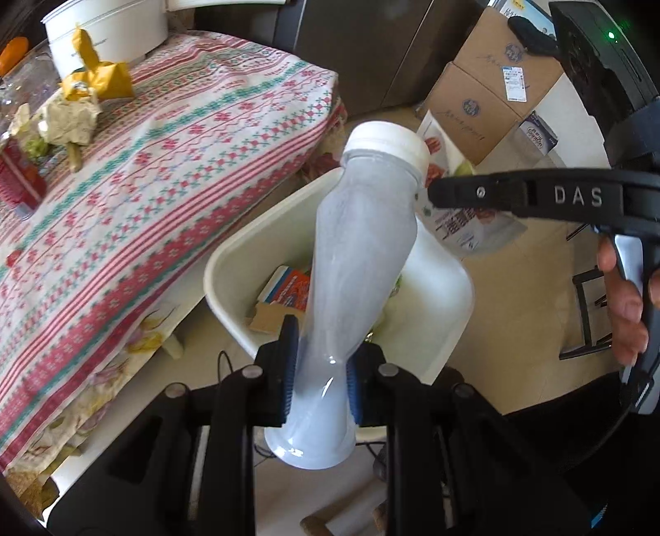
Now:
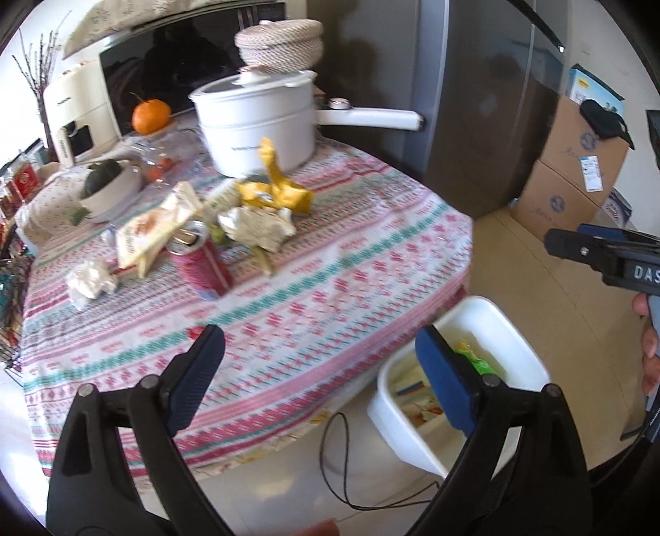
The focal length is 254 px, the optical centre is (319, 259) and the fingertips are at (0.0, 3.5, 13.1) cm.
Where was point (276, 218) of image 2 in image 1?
[85, 104]
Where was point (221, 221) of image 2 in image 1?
[40, 128]
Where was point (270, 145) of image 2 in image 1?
[81, 28]
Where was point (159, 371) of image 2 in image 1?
out of view
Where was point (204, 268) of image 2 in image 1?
[8, 178]
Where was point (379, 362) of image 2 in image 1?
[193, 255]
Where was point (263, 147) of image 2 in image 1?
[74, 32]
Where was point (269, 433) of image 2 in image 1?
[80, 369]
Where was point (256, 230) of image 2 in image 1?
[66, 123]
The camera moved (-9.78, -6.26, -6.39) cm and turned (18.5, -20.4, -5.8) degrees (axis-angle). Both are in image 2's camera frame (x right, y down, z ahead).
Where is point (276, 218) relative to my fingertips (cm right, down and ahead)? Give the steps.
Same point in image 1: (85, 104)
Lens distortion: too large to triangulate
Depth by eye ≈ 30.9 cm
Right of the camera ≈ -5.4 cm
Down from the camera ≈ -5.1 cm
From the fingertips = (right, down, depth) − fingertips = (-5.4, -5.1, 30.9) − (0.0, 3.5, 13.1) = (-5.4, -8.6, 17.8) cm
If I closed now, would that point be between the fingertips? no
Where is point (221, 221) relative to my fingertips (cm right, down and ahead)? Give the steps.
Same point in image 1: (40, 128)
Lens distortion: too large to triangulate
Depth by eye ≈ 30.7 cm
Right of the camera ≈ -12.6 cm
Down from the camera ≈ -4.9 cm
From the fingertips = (right, down, depth) − fingertips = (-12.6, -4.9, 30.7) − (0.0, 3.5, 13.1) = (-12.6, -8.4, 17.6) cm
If I closed now, would that point be between the fingertips? no
